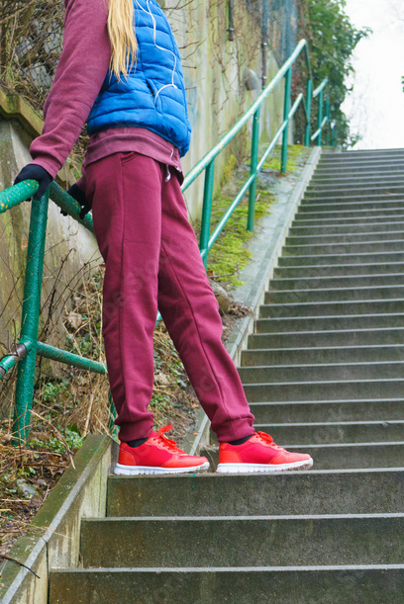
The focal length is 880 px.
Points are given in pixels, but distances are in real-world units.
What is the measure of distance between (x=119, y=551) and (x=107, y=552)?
4 cm

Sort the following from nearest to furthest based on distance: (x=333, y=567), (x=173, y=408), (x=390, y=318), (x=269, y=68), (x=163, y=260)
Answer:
(x=333, y=567), (x=163, y=260), (x=173, y=408), (x=390, y=318), (x=269, y=68)

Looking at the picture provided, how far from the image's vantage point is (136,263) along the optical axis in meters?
2.47

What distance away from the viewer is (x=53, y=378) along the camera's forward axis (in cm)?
343

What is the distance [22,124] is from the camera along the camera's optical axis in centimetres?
356

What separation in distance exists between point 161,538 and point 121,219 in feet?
2.92

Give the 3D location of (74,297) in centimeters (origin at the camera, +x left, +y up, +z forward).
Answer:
(55, 2, 378)

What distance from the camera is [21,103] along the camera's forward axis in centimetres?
350

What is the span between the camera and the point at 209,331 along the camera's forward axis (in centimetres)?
261

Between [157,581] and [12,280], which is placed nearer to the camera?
[157,581]

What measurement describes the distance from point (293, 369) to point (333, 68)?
9.05 metres

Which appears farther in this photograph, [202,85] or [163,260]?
[202,85]

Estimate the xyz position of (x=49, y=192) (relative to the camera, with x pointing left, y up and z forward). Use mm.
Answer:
(458, 329, 2634)

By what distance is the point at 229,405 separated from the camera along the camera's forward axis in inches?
102

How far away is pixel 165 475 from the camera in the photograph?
2.63 meters

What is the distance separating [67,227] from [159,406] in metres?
0.89

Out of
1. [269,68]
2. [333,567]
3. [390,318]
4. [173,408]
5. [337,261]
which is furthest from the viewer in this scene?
[269,68]

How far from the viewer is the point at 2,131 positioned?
11.4 ft

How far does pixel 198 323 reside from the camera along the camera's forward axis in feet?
8.54

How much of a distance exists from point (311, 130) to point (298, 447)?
31.5 feet

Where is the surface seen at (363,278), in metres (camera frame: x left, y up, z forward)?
(-1.04, 0.15, 5.67)

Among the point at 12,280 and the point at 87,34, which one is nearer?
the point at 87,34

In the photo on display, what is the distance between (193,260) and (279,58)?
8446mm
